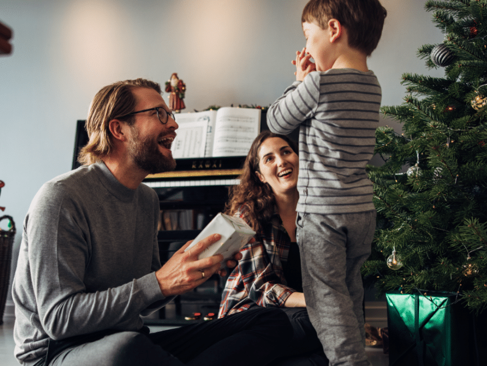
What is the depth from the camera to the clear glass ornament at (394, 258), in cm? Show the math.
Edges: (395, 246), (395, 270)
Actual span across the view ≈ 9.1 cm
Span in the image = 270 − 246 = 24 px
Focal length ≈ 430 px
Depth = focal length × actual span / span in the image = 430 × 9.1 / 24 = 163.0 cm
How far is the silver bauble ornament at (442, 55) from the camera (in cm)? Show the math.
Edges: (434, 47), (451, 63)
Actual span across the view ≈ 10.1 cm
Span in the image = √((451 − 434)² + (63 − 47)²) = 23 px
Depth = focal length × actual span / span in the image = 430 × 10.1 / 23 = 188.8 cm
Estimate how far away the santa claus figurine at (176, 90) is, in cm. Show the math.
Edges: (176, 72), (176, 112)
Actual span across the view ≈ 26.8 cm
Span in the image = 112 − 72 = 40 px
Depth = focal length × actual span / span in the image = 430 × 26.8 / 40 = 288.1 cm
